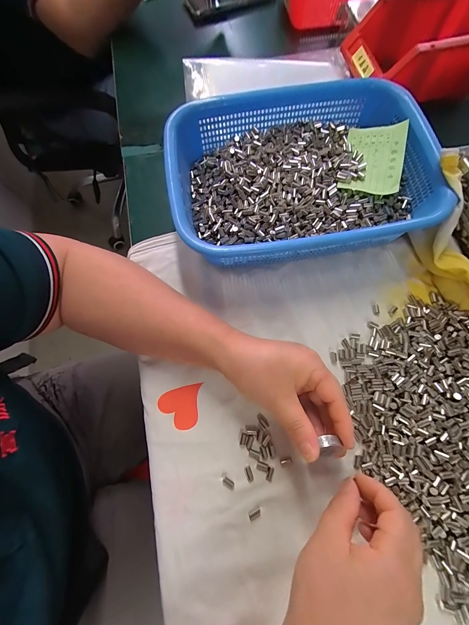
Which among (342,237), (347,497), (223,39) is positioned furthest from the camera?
(223,39)

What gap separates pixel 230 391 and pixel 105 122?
0.789 metres

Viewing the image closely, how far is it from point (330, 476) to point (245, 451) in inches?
3.28

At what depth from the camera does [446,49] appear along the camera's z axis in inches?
12.23

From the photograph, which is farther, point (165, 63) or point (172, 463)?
point (165, 63)

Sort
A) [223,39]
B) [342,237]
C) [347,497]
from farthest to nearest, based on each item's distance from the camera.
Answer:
[223,39], [342,237], [347,497]

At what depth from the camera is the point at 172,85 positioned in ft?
1.958

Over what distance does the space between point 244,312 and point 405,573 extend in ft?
0.749

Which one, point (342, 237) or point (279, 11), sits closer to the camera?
point (342, 237)

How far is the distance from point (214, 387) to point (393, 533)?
0.576 feet

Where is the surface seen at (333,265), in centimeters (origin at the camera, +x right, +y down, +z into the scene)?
(11.7, -5.6, 30.8)

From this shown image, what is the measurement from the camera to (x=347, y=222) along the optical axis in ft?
0.950

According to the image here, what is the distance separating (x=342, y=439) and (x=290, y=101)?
0.374 meters

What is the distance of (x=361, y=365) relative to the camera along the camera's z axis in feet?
0.911

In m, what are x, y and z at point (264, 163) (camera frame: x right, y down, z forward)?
(0.035, -0.176, 0.307)

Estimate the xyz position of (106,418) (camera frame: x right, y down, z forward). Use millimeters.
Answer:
(-198, 165, 407)

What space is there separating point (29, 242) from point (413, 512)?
1.369 ft

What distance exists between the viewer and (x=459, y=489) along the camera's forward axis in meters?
0.229

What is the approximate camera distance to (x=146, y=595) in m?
0.366

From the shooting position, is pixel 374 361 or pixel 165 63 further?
pixel 165 63

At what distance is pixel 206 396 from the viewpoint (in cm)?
27.3

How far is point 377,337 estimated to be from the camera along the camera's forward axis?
28.5cm

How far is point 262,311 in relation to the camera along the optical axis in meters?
0.294
